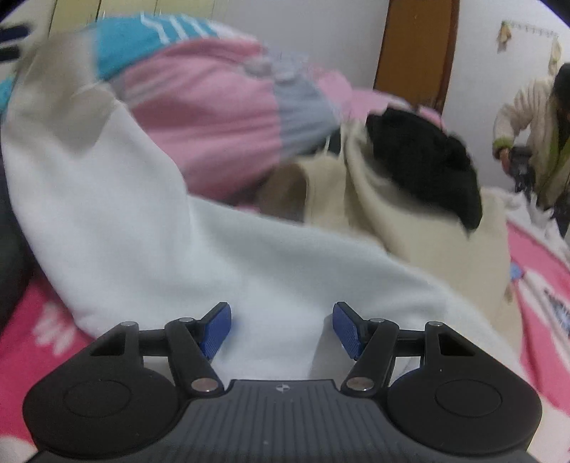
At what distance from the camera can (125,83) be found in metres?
0.18

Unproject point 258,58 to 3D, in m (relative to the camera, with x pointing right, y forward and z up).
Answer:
(-0.031, 0.272, 0.232)

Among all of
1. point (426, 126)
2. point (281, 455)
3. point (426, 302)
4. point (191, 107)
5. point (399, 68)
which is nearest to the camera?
point (281, 455)

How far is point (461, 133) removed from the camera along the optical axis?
4.449 ft

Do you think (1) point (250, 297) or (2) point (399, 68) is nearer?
(1) point (250, 297)

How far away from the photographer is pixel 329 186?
0.26 metres

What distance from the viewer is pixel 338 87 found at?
1.407 feet

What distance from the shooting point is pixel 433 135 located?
251 mm

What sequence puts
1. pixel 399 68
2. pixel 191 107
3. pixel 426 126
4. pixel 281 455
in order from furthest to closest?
1. pixel 399 68
2. pixel 426 126
3. pixel 191 107
4. pixel 281 455

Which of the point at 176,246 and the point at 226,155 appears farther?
the point at 226,155

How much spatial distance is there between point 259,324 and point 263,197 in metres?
0.18

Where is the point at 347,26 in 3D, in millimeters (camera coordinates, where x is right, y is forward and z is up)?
(501, 1534, 1733)

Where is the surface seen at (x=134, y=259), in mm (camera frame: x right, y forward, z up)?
(-87, 139, -8)

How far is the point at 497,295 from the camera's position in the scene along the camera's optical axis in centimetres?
18.0

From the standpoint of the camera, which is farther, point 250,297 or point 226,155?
point 226,155

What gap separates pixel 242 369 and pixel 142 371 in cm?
7.3

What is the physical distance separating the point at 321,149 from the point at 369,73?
214.1 cm

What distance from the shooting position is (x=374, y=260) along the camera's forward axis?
0.14 metres

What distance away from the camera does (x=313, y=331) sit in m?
0.13

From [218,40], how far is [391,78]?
2.13 metres

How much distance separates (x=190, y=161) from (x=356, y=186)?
0.15 meters

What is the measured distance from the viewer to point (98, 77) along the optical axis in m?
0.16

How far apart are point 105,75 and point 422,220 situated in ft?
1.06
